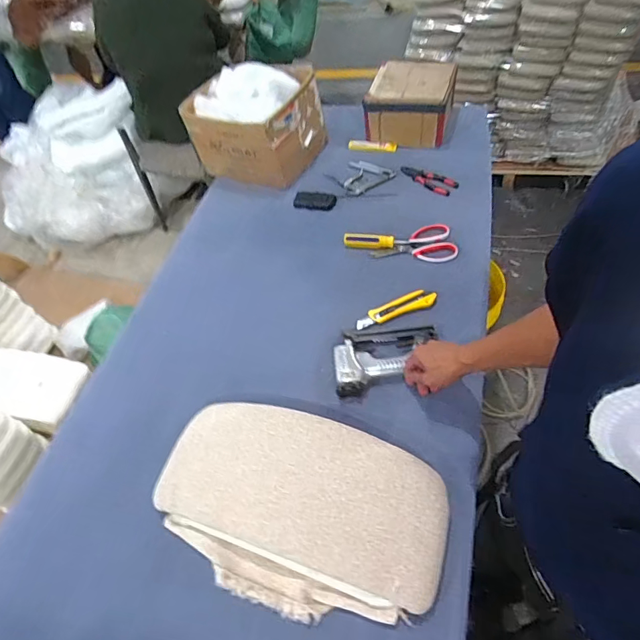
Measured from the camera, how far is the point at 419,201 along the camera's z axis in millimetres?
1042

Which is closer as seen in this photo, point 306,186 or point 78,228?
point 306,186

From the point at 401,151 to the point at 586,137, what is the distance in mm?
1136

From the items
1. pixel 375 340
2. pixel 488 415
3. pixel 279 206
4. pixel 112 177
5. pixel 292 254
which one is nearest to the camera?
pixel 375 340

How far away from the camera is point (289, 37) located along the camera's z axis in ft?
8.13

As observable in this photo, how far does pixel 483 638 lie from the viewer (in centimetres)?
107.5

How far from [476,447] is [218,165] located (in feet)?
3.30

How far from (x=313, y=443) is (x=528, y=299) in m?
1.34

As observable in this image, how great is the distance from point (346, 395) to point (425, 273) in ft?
1.13

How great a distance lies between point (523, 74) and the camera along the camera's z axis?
1.66 m

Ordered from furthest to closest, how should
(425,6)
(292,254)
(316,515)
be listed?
(425,6) > (292,254) > (316,515)

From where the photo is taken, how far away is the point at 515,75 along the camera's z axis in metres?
1.66

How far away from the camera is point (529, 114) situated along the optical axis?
5.750 feet

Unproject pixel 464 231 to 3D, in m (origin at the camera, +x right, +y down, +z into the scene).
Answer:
(0.328, -0.201, 0.977)

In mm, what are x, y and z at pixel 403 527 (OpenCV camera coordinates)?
(116, 289, 596)

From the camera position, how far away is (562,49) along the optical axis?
1.52 m

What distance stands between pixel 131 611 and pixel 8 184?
7.816ft

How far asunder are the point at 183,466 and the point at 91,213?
6.808 ft

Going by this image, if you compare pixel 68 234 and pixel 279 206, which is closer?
pixel 279 206

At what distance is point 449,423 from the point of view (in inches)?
28.50

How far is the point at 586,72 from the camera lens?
1.55m

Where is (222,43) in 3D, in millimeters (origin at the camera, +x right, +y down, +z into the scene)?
(-506, -1438, 2231)

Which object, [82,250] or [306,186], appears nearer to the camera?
[306,186]
